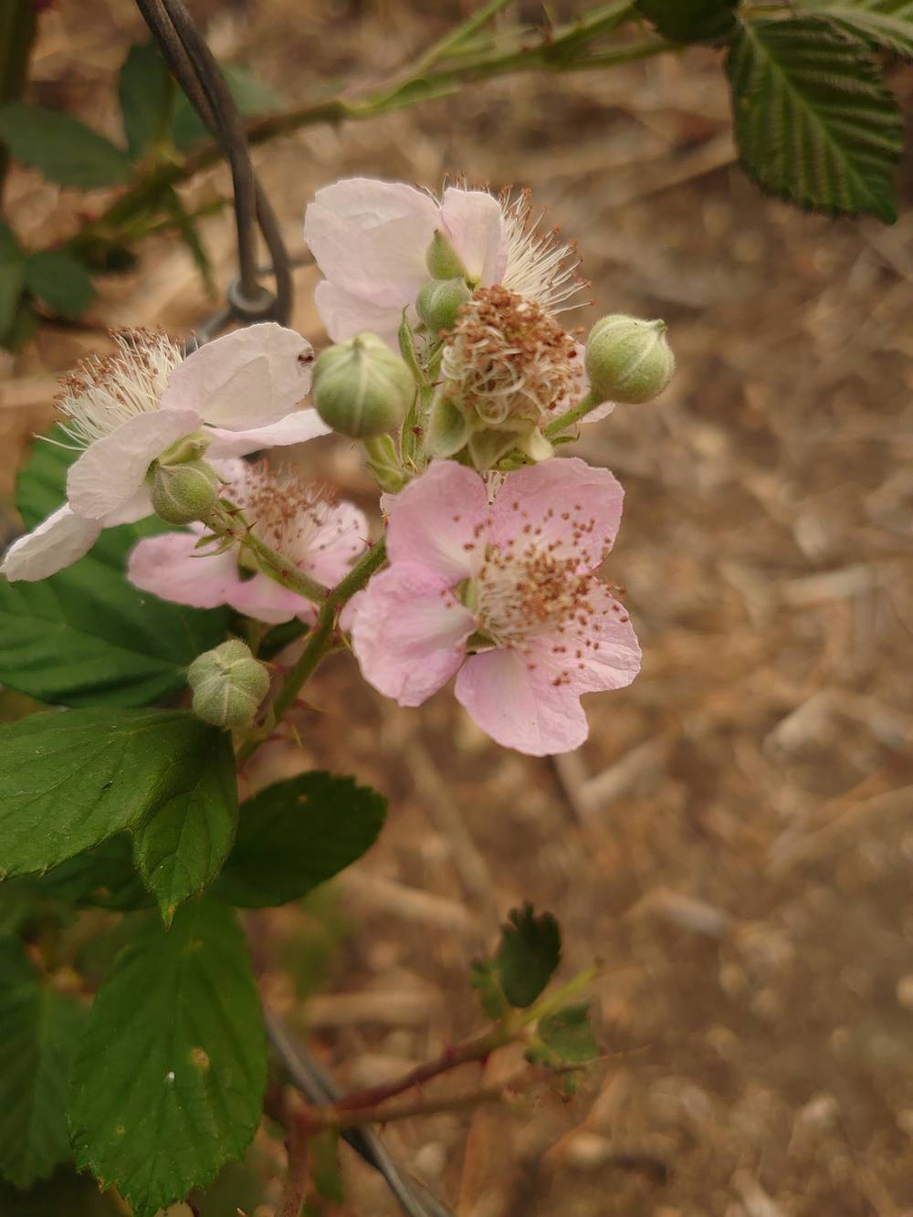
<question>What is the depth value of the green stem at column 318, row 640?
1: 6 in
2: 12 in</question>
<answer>1</answer>
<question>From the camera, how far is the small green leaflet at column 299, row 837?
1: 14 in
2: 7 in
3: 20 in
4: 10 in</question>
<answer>2</answer>
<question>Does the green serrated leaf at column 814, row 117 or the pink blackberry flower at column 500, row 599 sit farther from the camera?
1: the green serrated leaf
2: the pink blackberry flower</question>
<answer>1</answer>
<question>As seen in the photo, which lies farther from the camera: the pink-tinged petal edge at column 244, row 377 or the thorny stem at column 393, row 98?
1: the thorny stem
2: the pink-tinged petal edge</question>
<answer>1</answer>
